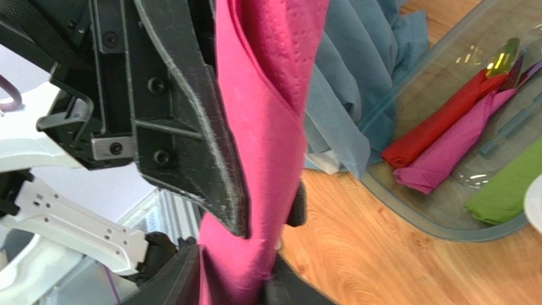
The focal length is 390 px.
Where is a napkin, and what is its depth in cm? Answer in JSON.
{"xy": [405, 150], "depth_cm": 51.5}
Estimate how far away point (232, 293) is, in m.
0.126
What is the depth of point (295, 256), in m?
0.599
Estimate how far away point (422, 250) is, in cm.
48.2
